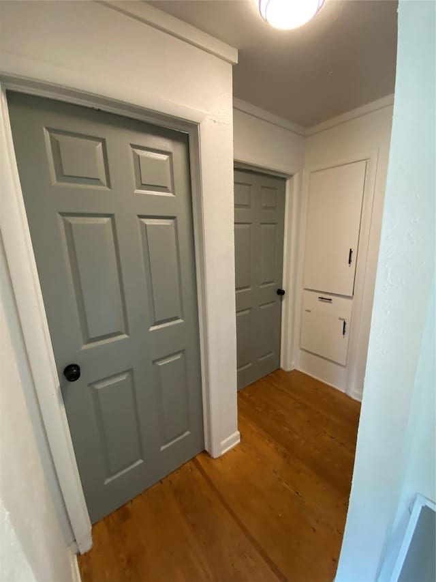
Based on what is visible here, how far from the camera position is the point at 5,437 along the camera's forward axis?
0.53 metres

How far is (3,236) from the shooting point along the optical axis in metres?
0.78

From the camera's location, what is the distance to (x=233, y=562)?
3.47 feet

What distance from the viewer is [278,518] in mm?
1222

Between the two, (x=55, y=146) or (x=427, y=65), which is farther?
(x=55, y=146)

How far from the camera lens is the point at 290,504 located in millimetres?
1289

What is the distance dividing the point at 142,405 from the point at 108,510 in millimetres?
575

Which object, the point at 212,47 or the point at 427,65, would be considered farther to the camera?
the point at 212,47

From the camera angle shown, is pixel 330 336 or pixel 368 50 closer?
pixel 368 50

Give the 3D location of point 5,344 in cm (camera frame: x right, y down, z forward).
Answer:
(-65, 16, 71)

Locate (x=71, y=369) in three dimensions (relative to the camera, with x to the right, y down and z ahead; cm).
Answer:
(-64, 34, 101)

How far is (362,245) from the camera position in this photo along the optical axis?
1.92 metres

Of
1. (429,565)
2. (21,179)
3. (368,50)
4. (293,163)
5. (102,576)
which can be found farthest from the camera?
(293,163)

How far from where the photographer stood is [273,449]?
1.62 meters

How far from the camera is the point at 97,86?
35.5 inches

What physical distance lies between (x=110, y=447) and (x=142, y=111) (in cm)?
162

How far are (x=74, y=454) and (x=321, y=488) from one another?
1372mm

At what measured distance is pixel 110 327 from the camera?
3.66 ft

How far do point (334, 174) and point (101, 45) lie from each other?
5.96 feet

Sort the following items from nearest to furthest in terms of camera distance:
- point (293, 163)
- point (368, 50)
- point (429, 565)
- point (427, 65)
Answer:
1. point (427, 65)
2. point (429, 565)
3. point (368, 50)
4. point (293, 163)

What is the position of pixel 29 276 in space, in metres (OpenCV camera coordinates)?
(-0.68, -0.05, 0.84)

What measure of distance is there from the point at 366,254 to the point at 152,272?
1.72 meters

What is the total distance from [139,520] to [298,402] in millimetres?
1433
